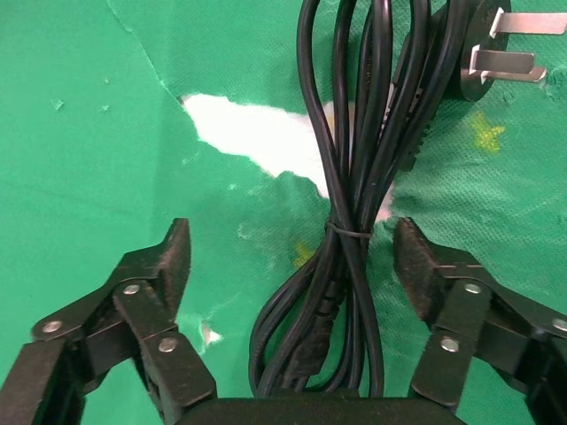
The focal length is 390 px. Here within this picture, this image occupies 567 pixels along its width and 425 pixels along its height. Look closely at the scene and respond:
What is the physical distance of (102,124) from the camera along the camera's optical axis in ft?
0.670

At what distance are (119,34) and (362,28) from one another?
123 millimetres

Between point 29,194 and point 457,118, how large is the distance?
0.766 ft

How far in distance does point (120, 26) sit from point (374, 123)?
14.4 cm

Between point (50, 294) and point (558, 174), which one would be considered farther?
point (50, 294)

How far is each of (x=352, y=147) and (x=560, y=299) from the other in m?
0.105

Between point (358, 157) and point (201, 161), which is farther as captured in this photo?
point (201, 161)

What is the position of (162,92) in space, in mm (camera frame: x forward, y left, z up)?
(193, 61, 61)

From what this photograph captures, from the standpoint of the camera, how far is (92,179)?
0.211m

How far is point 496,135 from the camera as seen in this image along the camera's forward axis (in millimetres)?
157

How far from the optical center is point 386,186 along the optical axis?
0.476 feet

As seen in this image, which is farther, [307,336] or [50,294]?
[50,294]

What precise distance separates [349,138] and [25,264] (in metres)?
0.211

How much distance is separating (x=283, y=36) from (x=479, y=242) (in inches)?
4.85

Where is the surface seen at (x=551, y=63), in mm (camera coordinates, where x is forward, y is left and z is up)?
(150, -102, 57)

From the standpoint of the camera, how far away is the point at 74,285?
22.3 cm

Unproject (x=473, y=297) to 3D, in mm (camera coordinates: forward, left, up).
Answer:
(106, -51, -23)

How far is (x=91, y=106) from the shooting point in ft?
0.672

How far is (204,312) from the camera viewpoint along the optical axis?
0.665 ft

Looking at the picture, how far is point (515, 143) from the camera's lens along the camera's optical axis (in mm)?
156

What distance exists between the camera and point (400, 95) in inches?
5.18
